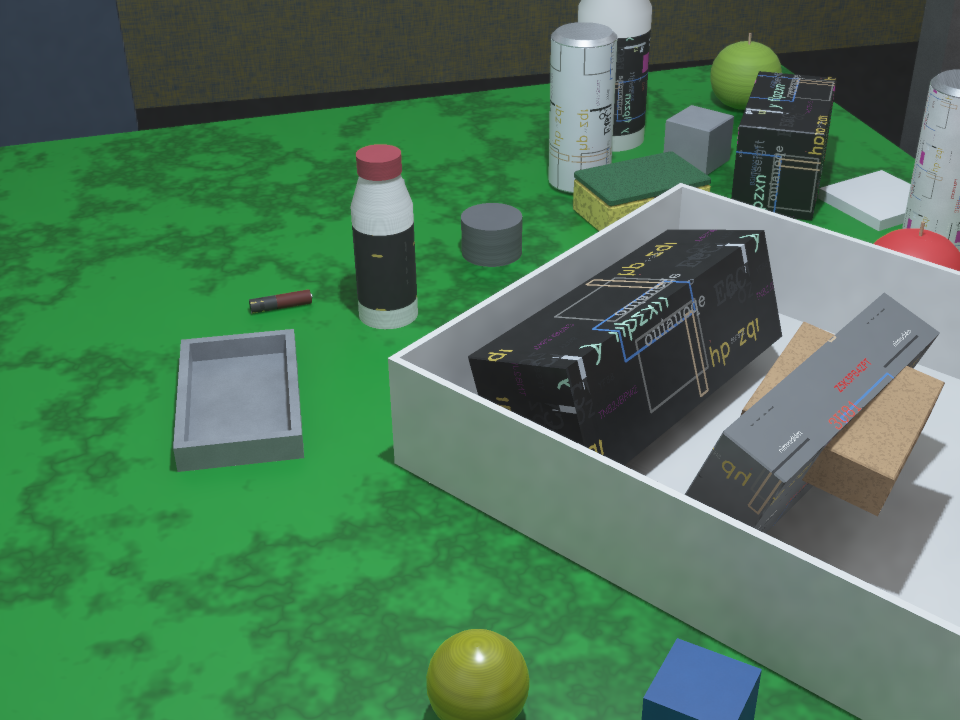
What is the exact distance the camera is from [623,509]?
0.62m

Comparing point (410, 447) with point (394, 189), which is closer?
point (410, 447)

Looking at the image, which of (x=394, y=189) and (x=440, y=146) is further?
(x=440, y=146)

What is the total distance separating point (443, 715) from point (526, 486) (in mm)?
152

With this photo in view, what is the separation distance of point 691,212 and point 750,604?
372 millimetres

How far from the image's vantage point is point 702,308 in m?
0.74

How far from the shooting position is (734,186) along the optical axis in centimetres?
100.5

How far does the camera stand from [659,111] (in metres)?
1.20

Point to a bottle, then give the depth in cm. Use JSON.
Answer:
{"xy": [383, 240], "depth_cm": 83.1}

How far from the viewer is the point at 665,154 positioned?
40.51 inches

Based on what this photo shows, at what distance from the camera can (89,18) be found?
89.57 inches

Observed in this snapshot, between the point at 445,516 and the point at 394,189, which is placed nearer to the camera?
the point at 445,516

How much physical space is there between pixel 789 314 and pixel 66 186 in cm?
62.4

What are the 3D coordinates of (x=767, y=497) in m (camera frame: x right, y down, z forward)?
(0.138, 0.066, 0.593)

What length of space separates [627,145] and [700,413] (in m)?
0.41

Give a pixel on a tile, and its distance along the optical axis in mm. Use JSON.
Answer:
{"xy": [870, 199], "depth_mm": 1011}

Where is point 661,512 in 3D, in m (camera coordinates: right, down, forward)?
(0.089, 0.074, 0.604)

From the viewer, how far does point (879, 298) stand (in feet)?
2.29

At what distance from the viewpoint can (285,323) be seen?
34.56 inches
